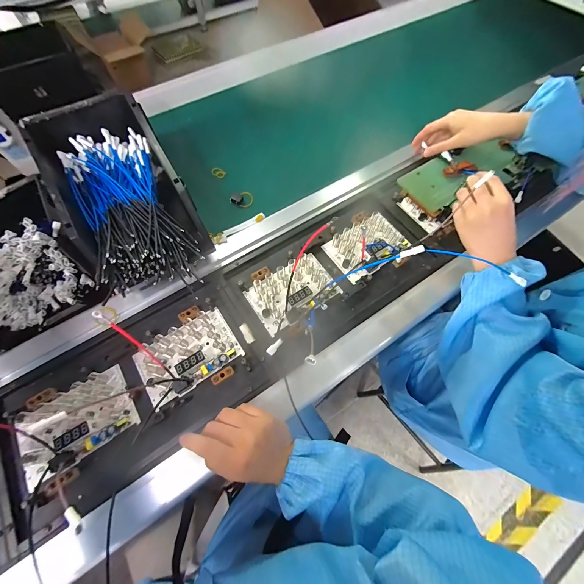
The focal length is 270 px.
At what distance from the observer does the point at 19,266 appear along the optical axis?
1.259ft

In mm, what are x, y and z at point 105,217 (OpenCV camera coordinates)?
(-259, -103, 369)

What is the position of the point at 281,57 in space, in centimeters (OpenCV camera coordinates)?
(-2.3, -50.5, 57.2)

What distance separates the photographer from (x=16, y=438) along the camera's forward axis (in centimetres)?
33.2

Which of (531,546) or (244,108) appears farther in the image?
(531,546)

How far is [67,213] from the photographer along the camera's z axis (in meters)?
0.339

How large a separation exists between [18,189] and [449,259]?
74.6 cm

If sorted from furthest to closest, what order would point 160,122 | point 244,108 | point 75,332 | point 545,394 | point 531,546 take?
point 531,546 → point 244,108 → point 160,122 → point 75,332 → point 545,394

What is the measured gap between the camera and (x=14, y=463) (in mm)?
321

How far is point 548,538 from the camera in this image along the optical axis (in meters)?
0.898

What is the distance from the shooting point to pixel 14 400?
36.1 centimetres

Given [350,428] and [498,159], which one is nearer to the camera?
[498,159]

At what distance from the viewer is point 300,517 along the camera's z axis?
38.7 cm

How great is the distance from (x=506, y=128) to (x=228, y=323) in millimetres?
553

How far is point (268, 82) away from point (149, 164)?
35.3 cm

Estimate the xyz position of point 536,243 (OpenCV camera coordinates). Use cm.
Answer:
(100.1, -20.0, 108.9)

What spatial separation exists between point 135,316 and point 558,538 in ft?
4.870

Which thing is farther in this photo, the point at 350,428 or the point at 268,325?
the point at 350,428

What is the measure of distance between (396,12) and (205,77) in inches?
20.46

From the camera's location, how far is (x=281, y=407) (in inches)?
14.30

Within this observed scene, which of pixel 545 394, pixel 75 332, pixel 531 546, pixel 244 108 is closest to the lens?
pixel 545 394

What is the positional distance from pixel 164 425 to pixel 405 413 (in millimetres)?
534

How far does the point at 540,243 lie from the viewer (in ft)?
3.537
